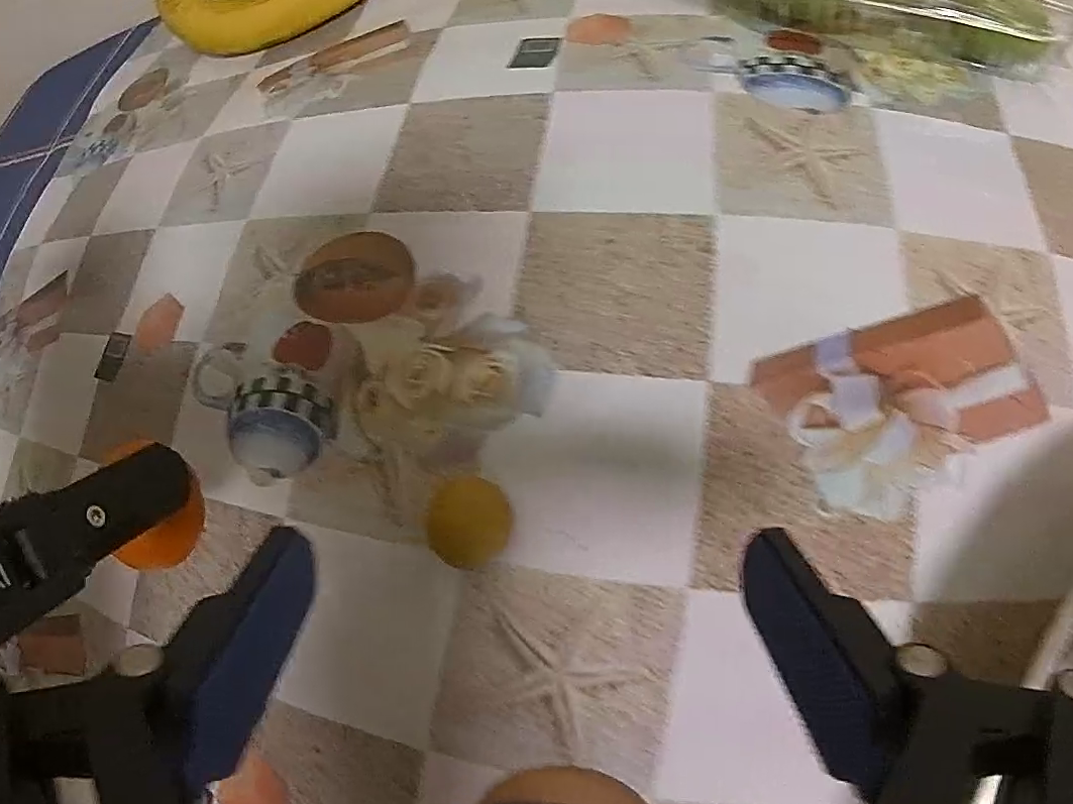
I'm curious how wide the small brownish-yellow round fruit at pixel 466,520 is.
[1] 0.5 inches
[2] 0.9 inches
[2] 0.9 inches
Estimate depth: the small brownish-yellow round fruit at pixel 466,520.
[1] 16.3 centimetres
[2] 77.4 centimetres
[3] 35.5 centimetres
[1] 16.3 centimetres
